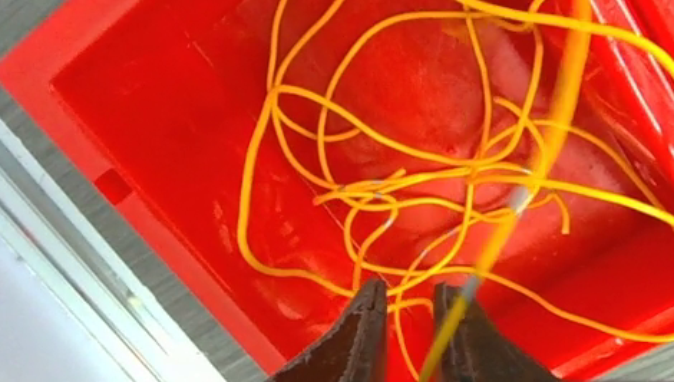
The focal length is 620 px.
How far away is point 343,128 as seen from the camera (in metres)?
0.21

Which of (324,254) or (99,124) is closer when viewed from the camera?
(99,124)

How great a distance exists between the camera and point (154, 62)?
16.8 cm

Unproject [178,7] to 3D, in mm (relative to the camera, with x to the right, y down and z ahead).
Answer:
(-36, -42, 152)

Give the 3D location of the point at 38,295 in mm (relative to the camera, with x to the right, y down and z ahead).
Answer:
(-140, 50, 315)

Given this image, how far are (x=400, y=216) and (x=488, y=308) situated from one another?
0.05 m

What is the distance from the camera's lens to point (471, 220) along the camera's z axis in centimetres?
21.3

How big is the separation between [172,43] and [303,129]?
5.4 centimetres

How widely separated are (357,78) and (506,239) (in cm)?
7.7

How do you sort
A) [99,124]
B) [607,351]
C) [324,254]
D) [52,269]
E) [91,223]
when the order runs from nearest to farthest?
[99,124] < [607,351] < [324,254] < [91,223] < [52,269]

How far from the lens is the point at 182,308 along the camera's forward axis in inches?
10.07

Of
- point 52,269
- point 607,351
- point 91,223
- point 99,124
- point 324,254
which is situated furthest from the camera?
point 52,269

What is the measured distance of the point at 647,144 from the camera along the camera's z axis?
5.03 inches

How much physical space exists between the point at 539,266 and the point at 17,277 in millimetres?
240

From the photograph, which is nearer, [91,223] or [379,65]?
[379,65]

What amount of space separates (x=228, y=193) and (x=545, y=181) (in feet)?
0.34

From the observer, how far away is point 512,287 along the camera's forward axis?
22.1 cm

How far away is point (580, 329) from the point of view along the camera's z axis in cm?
19.0

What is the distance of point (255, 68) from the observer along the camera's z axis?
8.28 inches

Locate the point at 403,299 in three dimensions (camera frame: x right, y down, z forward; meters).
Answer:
(0.025, 0.040, 0.225)

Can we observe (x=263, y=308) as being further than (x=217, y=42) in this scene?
No

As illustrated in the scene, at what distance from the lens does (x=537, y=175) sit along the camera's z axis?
20.2 centimetres

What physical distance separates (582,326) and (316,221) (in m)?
0.09
